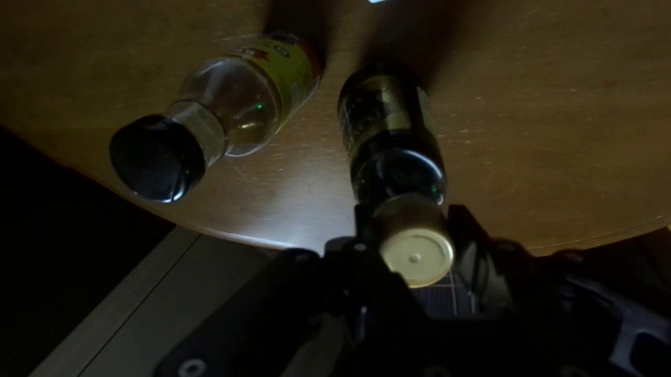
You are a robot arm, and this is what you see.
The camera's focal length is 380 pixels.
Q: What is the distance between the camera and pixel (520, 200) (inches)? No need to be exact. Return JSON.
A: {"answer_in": 14}
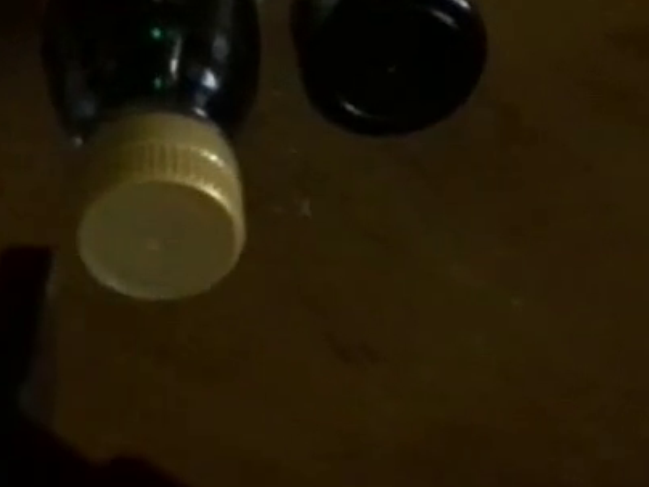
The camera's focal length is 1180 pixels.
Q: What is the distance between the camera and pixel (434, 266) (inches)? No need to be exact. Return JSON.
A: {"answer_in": 21}
